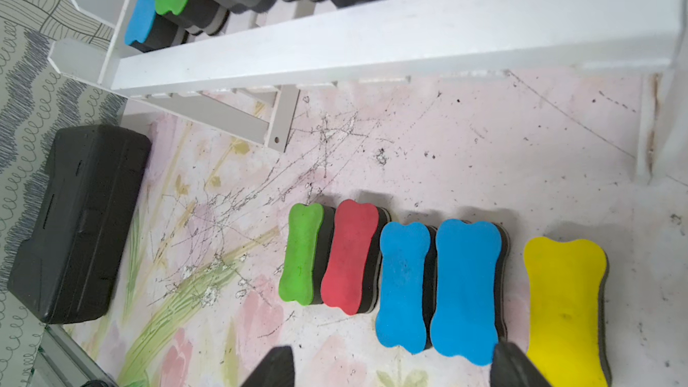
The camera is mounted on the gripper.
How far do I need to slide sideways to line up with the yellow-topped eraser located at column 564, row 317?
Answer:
0.083 m right to line up with the yellow-topped eraser located at column 564, row 317.
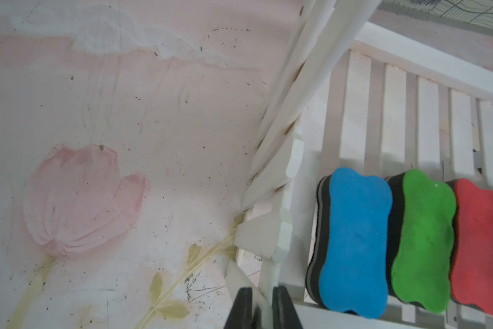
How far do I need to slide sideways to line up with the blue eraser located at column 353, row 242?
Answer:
0.048 m right to line up with the blue eraser located at column 353, row 242.
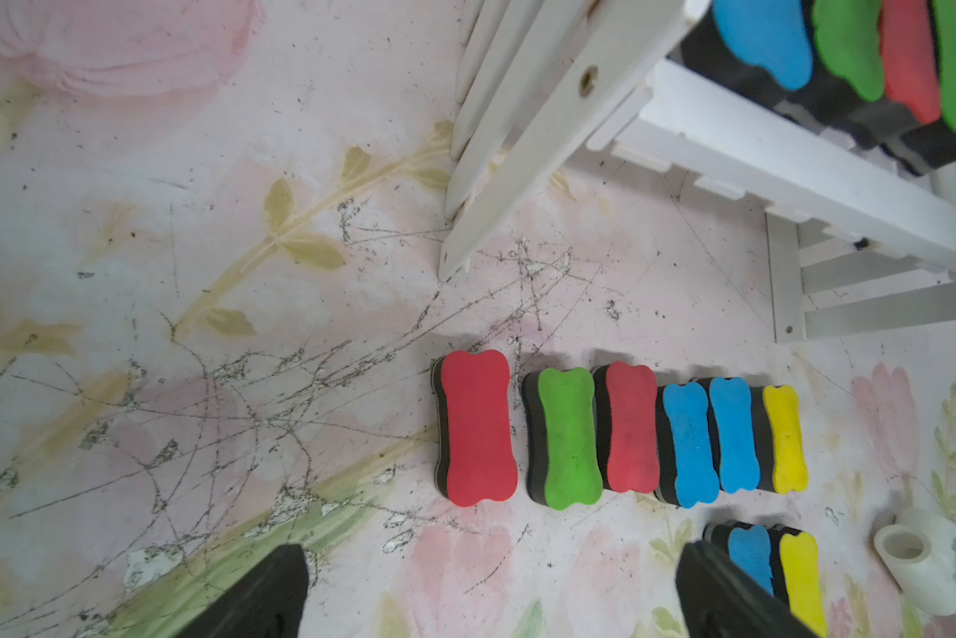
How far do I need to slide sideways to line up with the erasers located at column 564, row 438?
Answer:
0.039 m right to line up with the erasers located at column 564, row 438.
